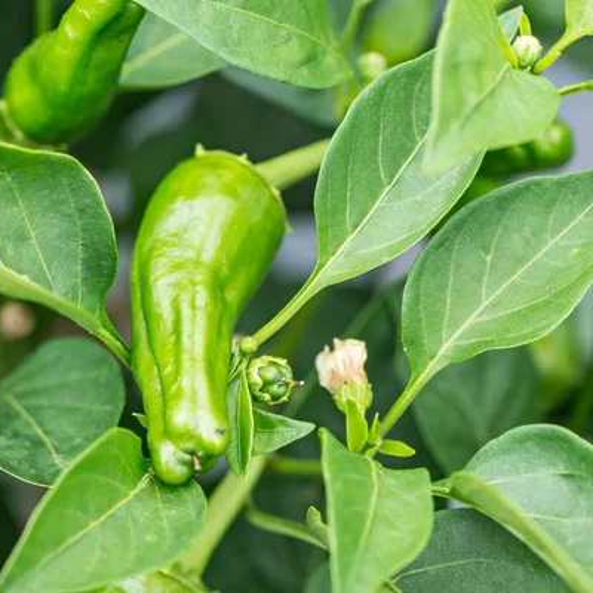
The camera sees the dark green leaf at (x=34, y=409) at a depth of 37 cm.
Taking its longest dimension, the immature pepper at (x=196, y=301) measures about 7 cm.
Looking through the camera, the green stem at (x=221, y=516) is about 38 cm away.
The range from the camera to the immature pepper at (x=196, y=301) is 34 cm.
